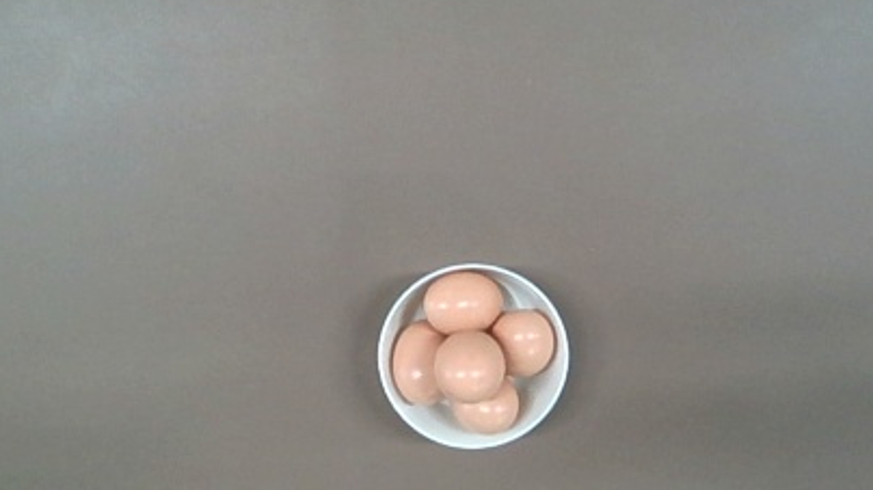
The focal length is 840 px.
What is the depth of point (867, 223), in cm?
55.2
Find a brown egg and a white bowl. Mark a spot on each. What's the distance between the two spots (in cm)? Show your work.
Brown egg: at (463, 301), depth ≈ 51.8 cm
White bowl: at (541, 389), depth ≈ 53.3 cm
Gap in the image plane ≈ 7.6 cm
Depth gap = 53.3 - 51.8 = 1.5 cm
Straight-line distance = sqrt(gap in the image plane^2 + depth gap^2) = sqrt(7.6^2 + 1.5^2) = 7.7 cm
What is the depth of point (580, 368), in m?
0.570
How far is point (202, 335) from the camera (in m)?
0.573
